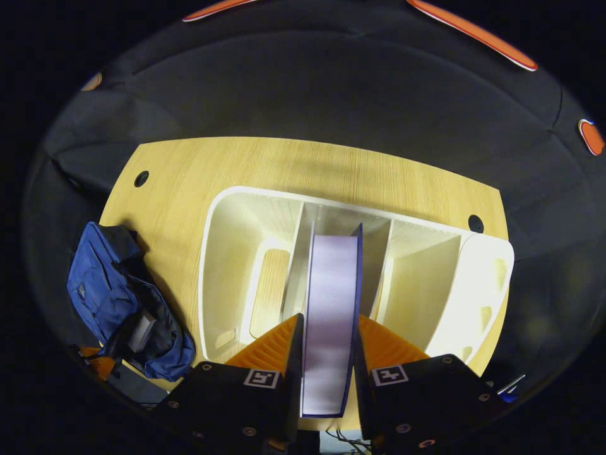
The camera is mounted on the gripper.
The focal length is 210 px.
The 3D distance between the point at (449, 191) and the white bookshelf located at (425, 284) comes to 11.5 inches.
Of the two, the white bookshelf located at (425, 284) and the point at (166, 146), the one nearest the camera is the white bookshelf located at (425, 284).
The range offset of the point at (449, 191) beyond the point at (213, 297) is 6.4 inches.
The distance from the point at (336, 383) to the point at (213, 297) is 6.5 inches.
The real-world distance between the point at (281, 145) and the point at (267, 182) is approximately 4.1 inches.
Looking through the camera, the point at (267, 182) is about 14.9 inches away.
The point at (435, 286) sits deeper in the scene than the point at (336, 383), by 3.5 inches.
